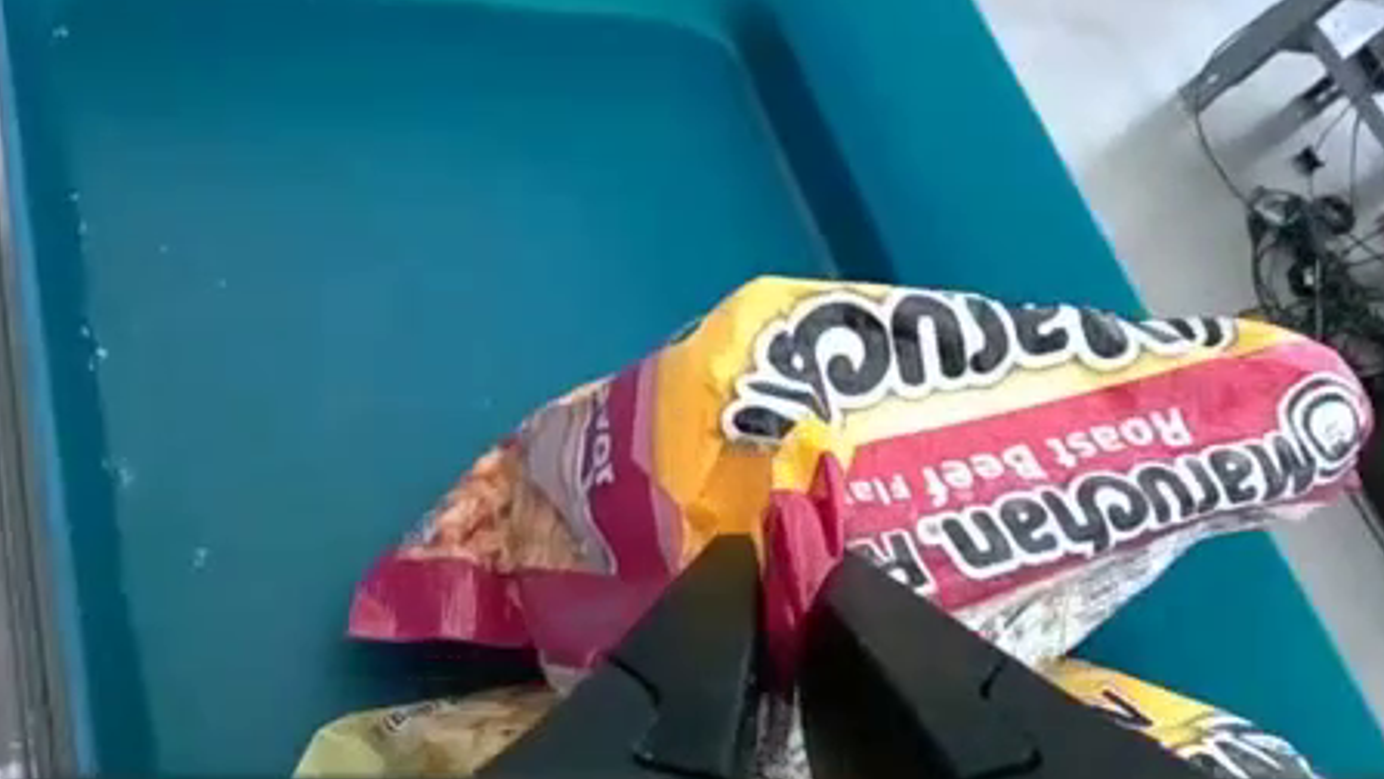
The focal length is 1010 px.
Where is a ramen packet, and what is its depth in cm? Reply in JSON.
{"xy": [1011, 446], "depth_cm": 12.4}
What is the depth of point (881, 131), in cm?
24.5
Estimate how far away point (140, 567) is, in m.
0.159
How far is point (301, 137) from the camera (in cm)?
20.9
